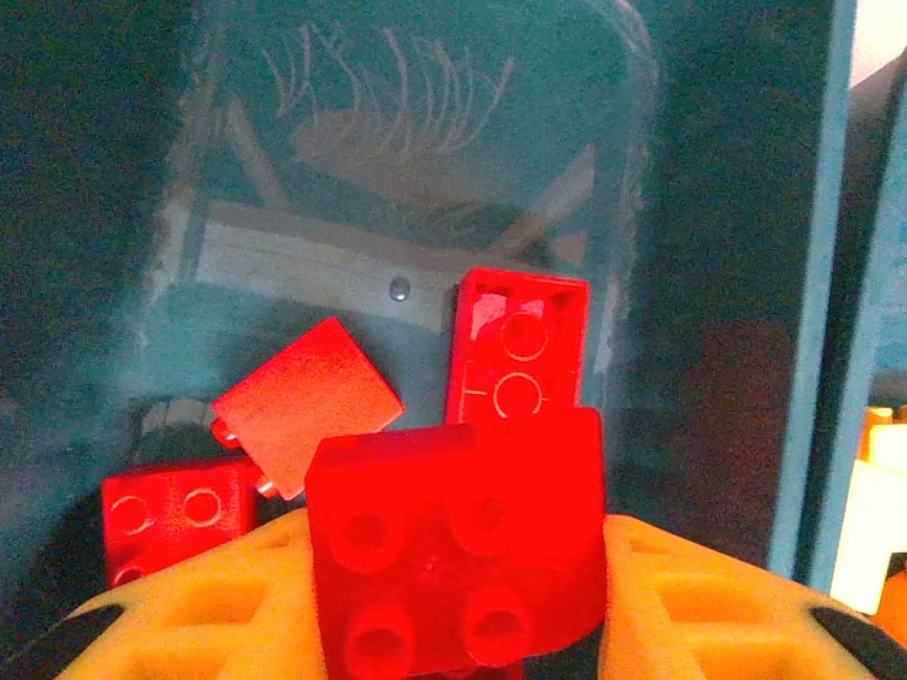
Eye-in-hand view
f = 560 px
How should I move — left/right, up/down — so the gripper aims at the red lego located at column 454, row 546, in centimeters? Return JSON. Positive means right and up.
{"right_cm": -0.1, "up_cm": 1.5}
Estimate depth: the red lego located at column 454, row 546. Measure in centimeters. Return JSON.
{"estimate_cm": 7.4}
